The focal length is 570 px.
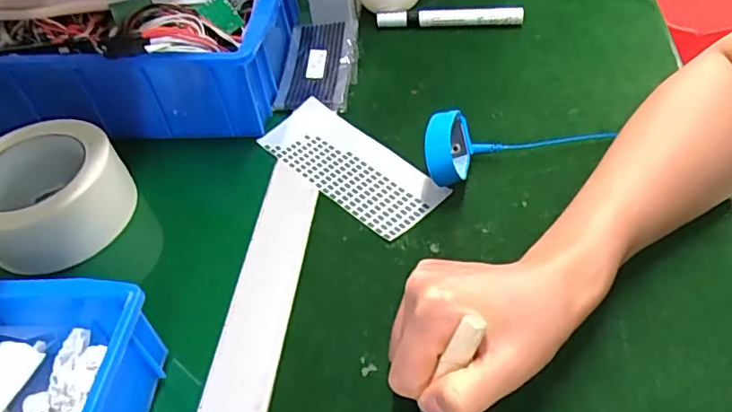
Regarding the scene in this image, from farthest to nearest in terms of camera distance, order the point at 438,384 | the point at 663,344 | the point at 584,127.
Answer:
1. the point at 584,127
2. the point at 663,344
3. the point at 438,384

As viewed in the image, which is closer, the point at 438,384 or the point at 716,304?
the point at 438,384

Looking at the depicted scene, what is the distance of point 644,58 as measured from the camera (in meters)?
0.501

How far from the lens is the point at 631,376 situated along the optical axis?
31.5 centimetres

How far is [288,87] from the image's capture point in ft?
1.688

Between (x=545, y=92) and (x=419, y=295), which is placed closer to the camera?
(x=419, y=295)

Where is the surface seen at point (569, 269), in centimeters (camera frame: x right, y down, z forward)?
(11.0, 3.4, 30.3)

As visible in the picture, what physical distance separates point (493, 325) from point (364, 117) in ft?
0.855

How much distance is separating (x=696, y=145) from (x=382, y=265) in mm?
212

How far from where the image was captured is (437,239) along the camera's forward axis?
0.394m

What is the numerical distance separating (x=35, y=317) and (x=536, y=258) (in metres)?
0.295

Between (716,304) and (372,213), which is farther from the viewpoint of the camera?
(372,213)

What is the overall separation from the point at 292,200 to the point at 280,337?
0.112 meters

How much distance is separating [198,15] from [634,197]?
357 mm

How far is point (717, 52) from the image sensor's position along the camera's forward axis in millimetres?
384

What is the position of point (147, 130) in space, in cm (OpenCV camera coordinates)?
(-18.9, -6.5, 50.4)

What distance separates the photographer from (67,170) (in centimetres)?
46.4

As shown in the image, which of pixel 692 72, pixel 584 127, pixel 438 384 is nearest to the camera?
pixel 438 384

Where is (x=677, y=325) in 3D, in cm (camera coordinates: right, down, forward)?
(18.6, 7.1, 33.2)

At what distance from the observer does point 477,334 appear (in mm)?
267

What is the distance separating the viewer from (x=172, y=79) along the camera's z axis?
44.7cm

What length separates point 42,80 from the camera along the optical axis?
46.0cm

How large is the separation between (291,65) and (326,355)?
11.67 inches
